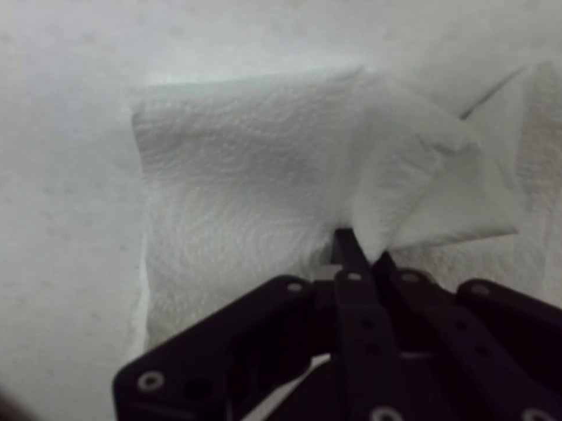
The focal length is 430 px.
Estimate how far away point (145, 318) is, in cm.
19.4
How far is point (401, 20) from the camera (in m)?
0.130
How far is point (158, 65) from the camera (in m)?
0.141
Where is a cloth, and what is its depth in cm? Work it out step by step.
Location: (288, 156)
Edges: (147, 218), (519, 185)
Span in the image = √((519 − 147)² + (218 − 185)²) = 373 px
Real span ≈ 14.4 cm
Distance from the camera = focal length × real span / span in the image = 430 × 14.4 / 373 = 16.6 cm
